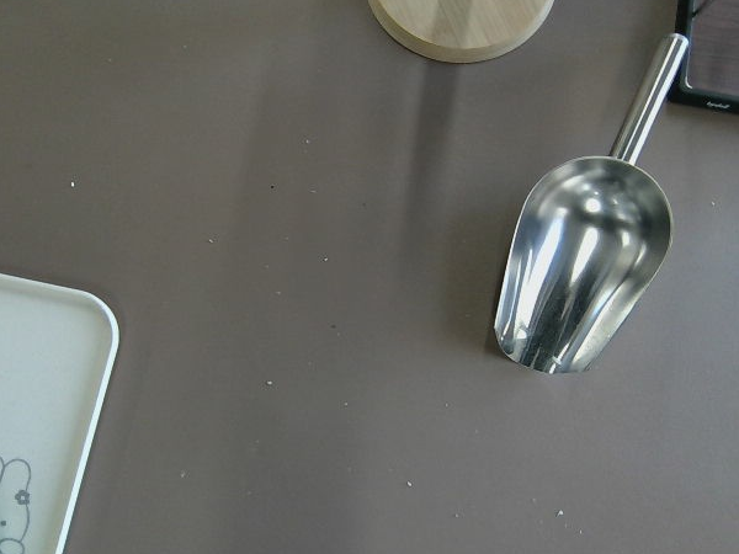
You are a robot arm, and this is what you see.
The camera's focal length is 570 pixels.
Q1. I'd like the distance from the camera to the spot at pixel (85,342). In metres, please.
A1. Looks like 0.403 m.

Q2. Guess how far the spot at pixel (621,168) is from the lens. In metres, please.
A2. Approximately 0.354 m.

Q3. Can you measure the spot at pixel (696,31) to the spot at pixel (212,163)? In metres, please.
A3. Straight line: 0.379 m.

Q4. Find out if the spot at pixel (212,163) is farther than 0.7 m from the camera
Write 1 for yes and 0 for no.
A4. 0

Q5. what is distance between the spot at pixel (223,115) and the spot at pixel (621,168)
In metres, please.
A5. It's about 0.284 m.

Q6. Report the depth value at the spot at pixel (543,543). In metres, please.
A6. Around 0.378 m.

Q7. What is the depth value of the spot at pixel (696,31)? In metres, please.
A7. Close to 0.431 m.

